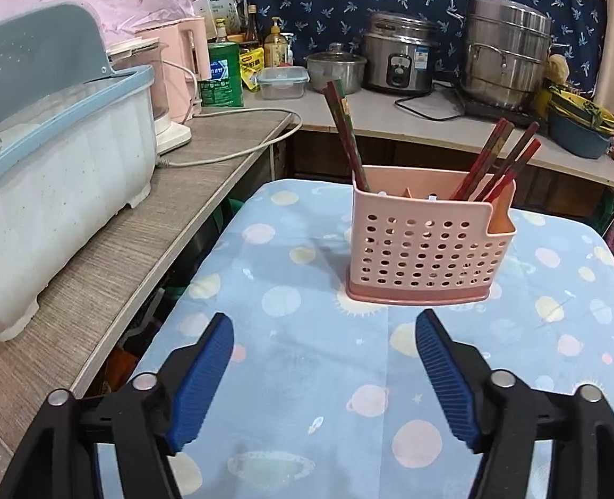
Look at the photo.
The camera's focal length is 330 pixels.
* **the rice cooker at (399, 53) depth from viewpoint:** 80.6 cm
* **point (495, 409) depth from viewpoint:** 6.4 cm
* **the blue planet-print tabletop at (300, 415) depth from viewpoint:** 28.0 cm
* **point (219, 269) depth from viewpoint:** 42.5 cm
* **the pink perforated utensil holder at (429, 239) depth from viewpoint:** 31.0 cm
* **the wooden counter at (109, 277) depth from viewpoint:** 32.6 cm
